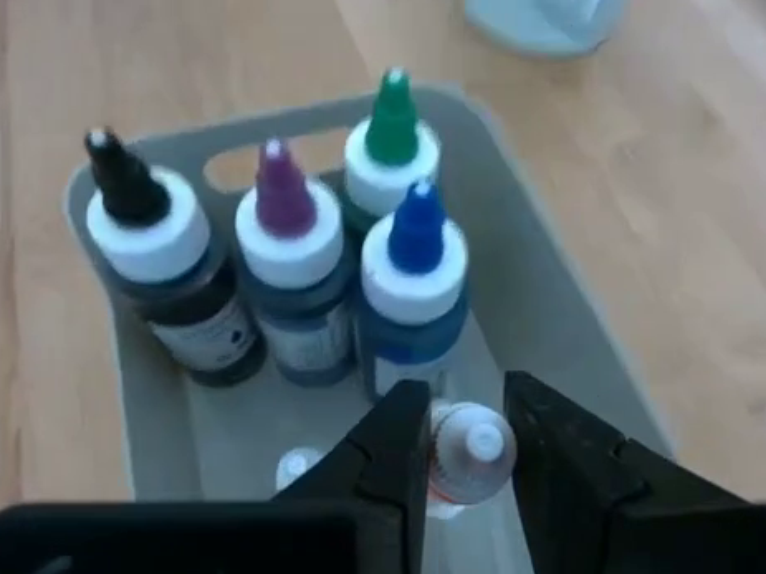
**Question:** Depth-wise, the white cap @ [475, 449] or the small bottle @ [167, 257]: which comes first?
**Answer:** the white cap

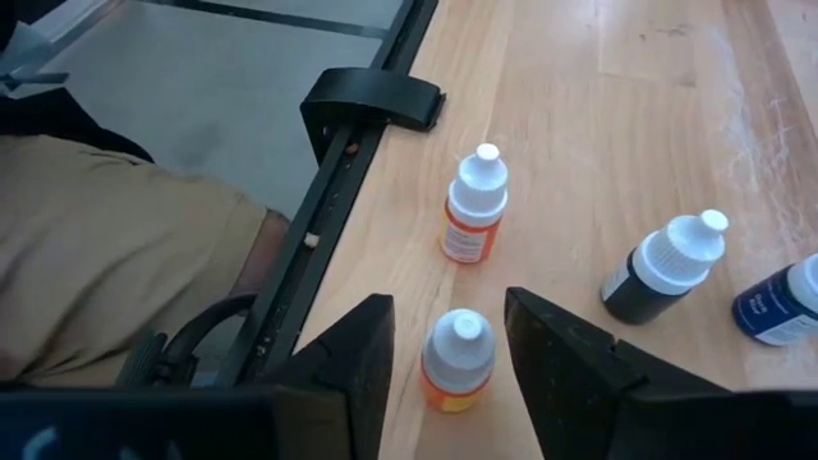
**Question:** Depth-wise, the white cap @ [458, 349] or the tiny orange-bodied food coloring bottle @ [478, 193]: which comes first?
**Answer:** the white cap

